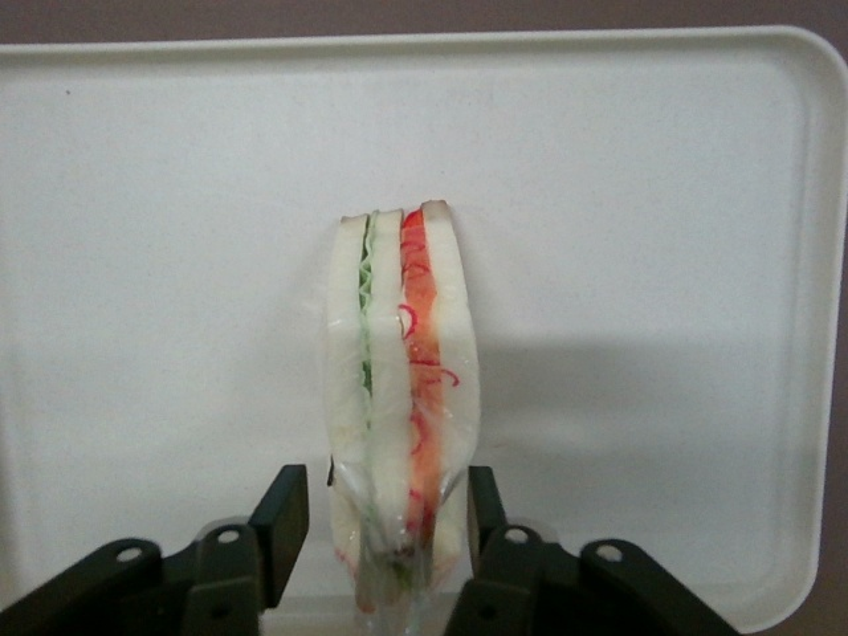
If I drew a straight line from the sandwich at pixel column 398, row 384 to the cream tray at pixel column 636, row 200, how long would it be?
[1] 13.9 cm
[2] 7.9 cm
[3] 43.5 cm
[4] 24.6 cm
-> [1]
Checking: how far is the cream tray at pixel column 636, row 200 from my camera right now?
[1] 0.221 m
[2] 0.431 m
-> [1]
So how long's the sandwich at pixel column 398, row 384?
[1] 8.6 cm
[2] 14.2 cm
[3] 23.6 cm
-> [2]
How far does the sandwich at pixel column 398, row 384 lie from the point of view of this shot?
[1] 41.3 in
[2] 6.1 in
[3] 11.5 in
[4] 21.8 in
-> [2]
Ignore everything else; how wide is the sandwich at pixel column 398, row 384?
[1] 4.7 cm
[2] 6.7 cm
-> [1]
